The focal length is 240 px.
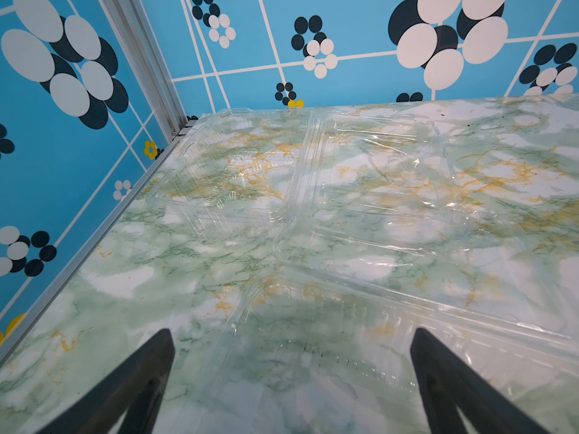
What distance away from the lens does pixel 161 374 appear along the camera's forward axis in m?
0.092

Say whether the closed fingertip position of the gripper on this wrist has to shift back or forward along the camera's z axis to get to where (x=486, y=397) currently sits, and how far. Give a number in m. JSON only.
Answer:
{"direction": "back", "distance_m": 0.031}

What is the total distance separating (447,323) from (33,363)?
1.010 feet

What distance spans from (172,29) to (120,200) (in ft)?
0.874

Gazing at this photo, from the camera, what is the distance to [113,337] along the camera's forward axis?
19.5 centimetres

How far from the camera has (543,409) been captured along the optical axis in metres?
0.142

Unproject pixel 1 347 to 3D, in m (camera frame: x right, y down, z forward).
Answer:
(-0.255, 0.107, 0.219)

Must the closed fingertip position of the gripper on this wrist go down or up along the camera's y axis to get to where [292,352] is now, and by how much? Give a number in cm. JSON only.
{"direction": "down", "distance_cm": 4.2}

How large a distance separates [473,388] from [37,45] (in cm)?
44.8

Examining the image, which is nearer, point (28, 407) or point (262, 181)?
point (28, 407)

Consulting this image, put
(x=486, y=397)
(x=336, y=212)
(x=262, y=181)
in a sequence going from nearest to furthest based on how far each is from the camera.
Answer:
(x=486, y=397) < (x=336, y=212) < (x=262, y=181)

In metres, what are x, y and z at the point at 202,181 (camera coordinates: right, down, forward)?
(-0.114, -0.045, 0.314)

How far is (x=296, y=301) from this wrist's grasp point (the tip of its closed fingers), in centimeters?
10.1

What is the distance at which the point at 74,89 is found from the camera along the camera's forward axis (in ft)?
0.992

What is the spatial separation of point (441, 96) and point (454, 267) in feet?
1.066

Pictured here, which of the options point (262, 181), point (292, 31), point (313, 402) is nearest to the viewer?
point (313, 402)

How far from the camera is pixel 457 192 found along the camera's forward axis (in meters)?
0.251

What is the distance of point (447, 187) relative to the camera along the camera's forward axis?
0.258 meters

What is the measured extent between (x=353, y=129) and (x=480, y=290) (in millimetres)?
247

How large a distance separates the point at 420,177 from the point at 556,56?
0.314 metres

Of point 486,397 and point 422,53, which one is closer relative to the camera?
point 486,397

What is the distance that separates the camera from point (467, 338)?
0.551 feet

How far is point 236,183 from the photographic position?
0.993 feet

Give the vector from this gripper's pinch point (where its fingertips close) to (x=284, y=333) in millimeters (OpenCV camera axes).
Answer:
(-3, 34, 85)

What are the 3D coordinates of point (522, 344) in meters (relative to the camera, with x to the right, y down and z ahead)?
(0.150, 0.077, 0.162)

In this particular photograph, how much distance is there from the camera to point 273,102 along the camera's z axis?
17.09 inches

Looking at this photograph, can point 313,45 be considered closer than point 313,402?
No
